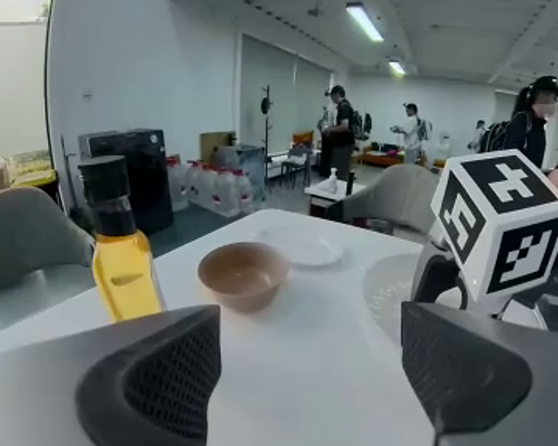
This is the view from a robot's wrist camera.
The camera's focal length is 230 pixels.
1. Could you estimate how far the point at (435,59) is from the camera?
It's about 4.01 m away.
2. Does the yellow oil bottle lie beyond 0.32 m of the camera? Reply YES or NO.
NO
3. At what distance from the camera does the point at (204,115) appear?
3.15 m from the camera.
